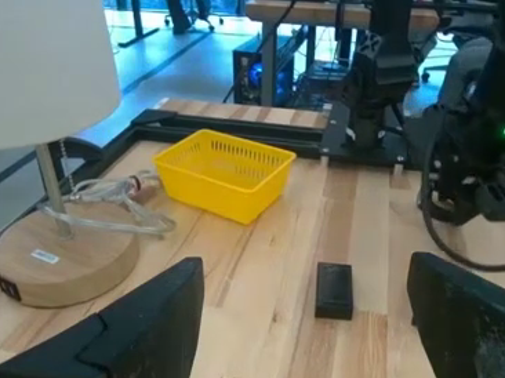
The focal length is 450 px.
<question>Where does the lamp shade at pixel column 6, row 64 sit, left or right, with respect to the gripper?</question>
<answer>Left.</answer>
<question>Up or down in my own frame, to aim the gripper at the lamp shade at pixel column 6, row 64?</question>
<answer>Up.</answer>
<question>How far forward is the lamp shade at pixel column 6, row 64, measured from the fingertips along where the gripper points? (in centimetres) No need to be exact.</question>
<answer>23 centimetres.</answer>
